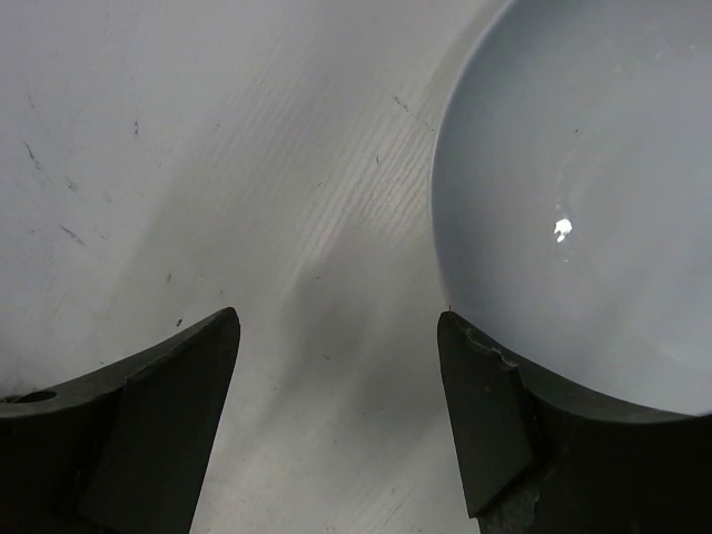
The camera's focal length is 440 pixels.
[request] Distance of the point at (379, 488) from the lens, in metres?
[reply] About 0.200 metres.
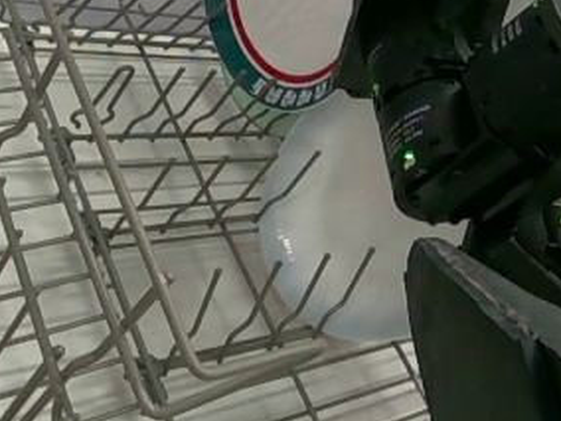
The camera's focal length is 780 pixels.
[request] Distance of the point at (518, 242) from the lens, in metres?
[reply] About 0.361 metres.
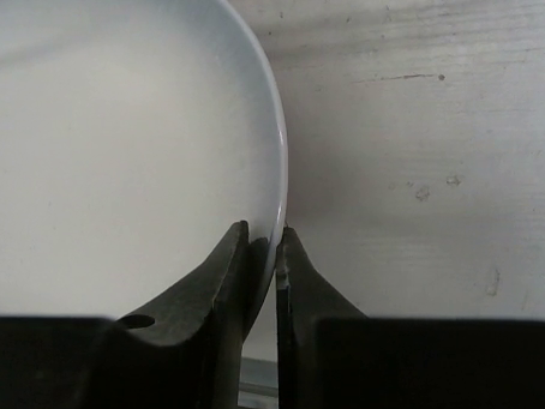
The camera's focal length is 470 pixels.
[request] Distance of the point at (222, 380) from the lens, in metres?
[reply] About 0.079 metres.
